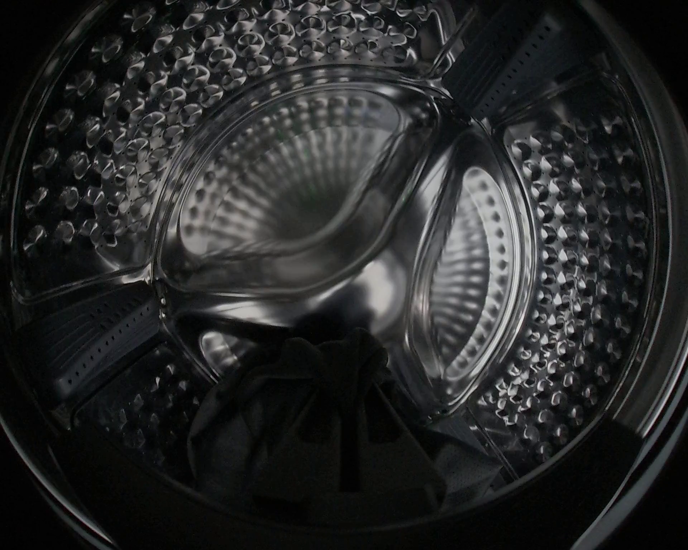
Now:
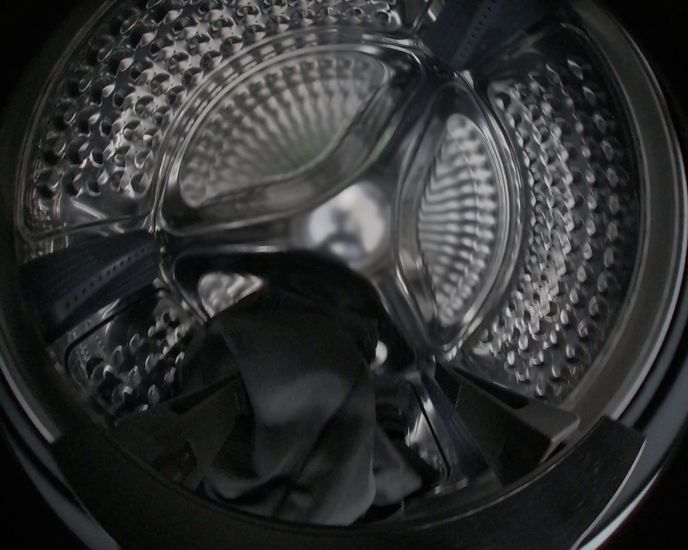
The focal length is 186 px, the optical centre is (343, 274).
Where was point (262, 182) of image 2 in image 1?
[268, 245]
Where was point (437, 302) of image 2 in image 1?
[443, 355]
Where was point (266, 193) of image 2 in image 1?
[272, 257]
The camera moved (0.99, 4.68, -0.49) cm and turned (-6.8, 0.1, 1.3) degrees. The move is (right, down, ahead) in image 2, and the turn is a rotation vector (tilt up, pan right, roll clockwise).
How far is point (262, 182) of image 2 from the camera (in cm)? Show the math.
Same point in image 1: (268, 245)
Lens distortion: too large to triangulate
Estimated depth ~ 16.5 cm
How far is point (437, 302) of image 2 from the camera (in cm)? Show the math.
Same point in image 1: (443, 355)
Lens distortion: too large to triangulate
Estimated depth ~ 24.6 cm
